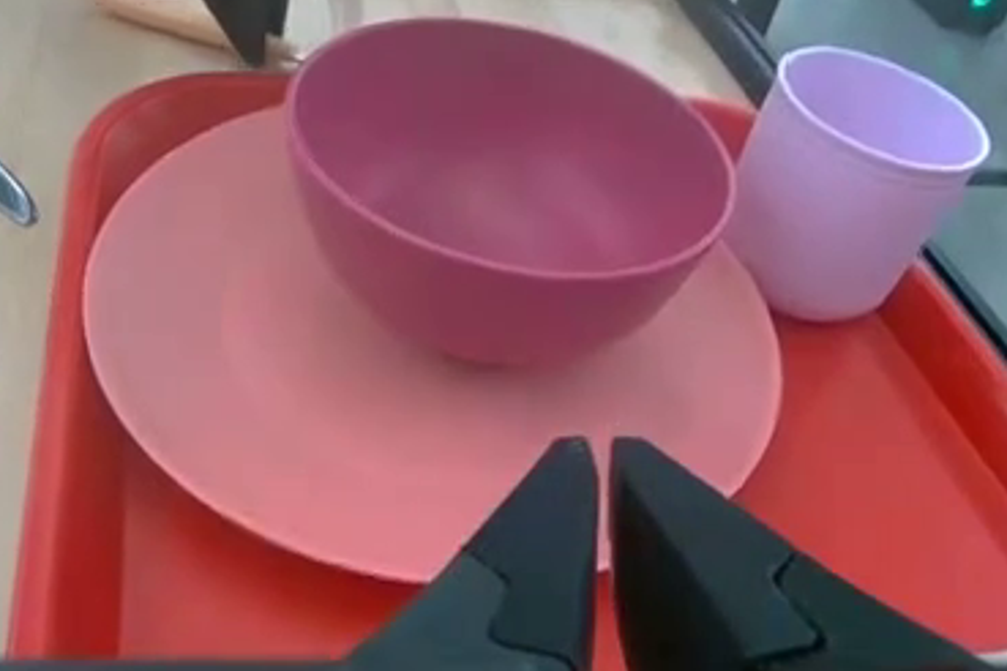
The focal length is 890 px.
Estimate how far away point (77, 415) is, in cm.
25.3
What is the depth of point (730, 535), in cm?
7.8
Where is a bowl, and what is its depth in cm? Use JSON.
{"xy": [517, 178], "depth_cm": 37.3}
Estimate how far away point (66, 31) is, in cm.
42.4
